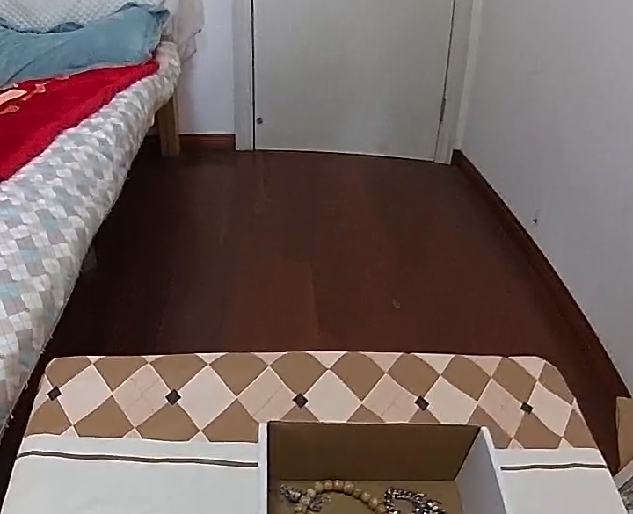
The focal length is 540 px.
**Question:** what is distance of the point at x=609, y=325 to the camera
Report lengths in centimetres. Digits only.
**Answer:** 124.4

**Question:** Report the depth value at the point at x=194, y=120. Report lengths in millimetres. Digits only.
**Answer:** 2218

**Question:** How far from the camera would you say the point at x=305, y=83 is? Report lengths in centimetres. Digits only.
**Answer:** 216.8

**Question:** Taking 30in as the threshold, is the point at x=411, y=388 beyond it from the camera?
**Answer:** No.

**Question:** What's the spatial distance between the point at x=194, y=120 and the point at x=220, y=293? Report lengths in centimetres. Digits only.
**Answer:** 110.2

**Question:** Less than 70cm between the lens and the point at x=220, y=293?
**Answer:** No.

